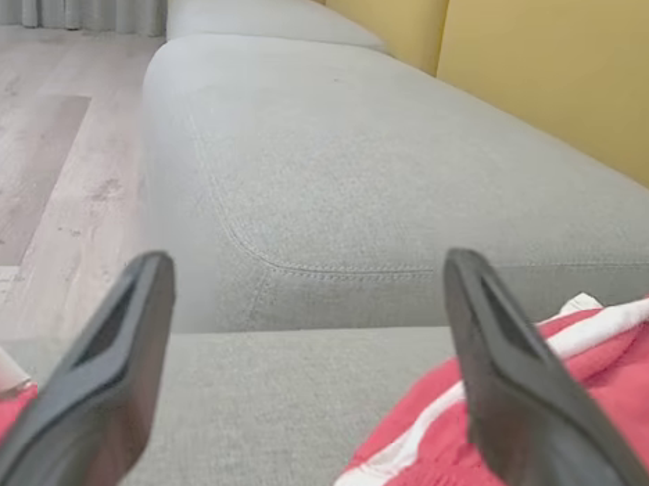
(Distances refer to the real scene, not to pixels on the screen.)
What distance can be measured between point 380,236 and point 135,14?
10.383 ft

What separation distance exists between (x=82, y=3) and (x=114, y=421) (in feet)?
11.884

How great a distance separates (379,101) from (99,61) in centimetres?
206.4

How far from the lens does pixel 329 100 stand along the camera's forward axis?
3.008 feet

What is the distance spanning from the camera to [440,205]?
646 millimetres

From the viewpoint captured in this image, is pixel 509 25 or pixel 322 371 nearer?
pixel 322 371

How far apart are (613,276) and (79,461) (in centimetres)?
63.3

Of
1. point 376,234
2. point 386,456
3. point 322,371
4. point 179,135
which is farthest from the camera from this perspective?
point 179,135

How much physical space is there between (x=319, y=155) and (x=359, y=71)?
0.479m

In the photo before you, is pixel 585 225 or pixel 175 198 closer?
pixel 585 225

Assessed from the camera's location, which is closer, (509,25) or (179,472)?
(179,472)

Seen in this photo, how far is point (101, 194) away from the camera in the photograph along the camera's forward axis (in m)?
1.446

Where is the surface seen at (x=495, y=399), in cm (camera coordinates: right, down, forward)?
(2.1, 1.9, 8.3)

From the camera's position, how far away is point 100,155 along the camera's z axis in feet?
5.503

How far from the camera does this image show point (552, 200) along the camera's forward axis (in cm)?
68.9

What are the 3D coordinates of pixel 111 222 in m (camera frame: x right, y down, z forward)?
(-0.421, -0.041, 1.335)

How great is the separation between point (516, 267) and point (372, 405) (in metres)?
0.317

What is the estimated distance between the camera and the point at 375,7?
203.2 cm

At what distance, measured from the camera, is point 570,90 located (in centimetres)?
108.6

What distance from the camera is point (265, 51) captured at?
1230 millimetres

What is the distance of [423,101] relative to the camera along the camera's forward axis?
1.009 m

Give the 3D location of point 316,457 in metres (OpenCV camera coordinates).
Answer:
(-0.003, 0.090, 0.285)

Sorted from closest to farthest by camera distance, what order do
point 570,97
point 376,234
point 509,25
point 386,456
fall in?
point 386,456, point 376,234, point 570,97, point 509,25
